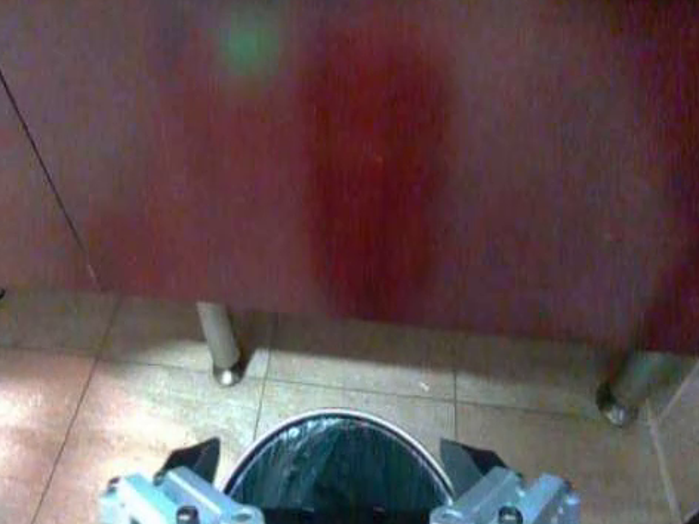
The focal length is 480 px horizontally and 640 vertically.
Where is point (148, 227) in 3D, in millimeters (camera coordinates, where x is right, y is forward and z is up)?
(-233, 545, 30)

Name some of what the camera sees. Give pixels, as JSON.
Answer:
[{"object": "dark round trash bin", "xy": [341, 419]}]

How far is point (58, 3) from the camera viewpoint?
1.320ft

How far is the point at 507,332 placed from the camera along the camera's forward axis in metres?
0.594

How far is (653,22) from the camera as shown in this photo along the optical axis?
15.04 inches

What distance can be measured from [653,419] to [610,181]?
0.418m

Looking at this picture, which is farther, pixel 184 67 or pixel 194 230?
pixel 194 230

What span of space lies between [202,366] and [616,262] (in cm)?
60.8

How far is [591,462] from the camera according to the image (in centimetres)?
71.8

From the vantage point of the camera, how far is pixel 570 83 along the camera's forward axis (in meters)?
0.413

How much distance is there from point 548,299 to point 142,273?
484 millimetres

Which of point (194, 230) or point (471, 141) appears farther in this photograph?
point (194, 230)

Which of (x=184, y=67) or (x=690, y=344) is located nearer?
(x=184, y=67)

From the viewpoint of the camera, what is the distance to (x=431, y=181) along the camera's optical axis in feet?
1.567

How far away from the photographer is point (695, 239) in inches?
19.39

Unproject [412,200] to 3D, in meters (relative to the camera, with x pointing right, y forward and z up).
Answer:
(0.061, 0.494, 0.045)

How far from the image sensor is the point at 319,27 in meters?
0.400

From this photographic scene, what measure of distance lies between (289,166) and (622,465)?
0.585 meters
